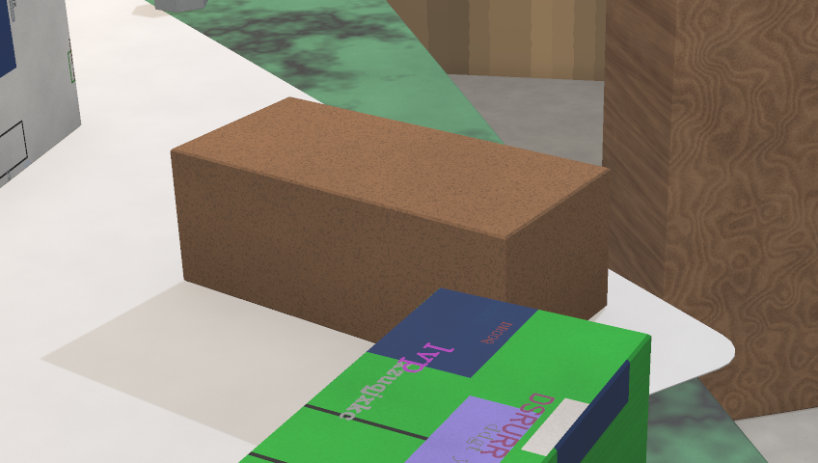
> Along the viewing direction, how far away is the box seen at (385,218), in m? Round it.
0.51 metres
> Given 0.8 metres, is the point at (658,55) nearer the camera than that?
no
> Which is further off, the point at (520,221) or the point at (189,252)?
the point at (189,252)
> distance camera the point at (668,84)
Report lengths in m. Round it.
1.80 metres
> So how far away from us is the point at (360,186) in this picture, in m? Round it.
0.52 metres
